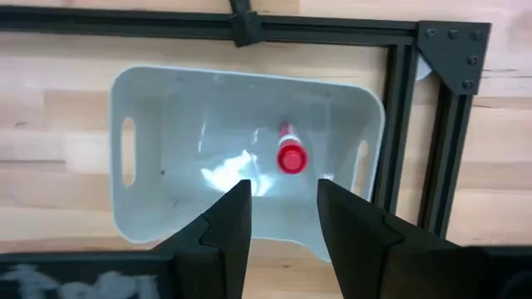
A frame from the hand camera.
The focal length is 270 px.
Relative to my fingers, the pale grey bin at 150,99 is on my left.
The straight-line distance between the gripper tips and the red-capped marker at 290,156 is 5 cm.
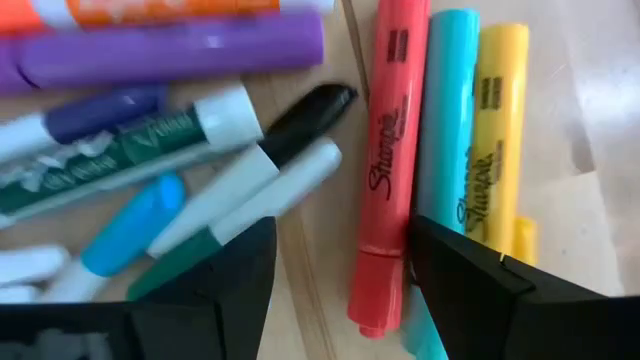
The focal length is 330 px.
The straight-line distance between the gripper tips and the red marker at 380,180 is 2 cm.
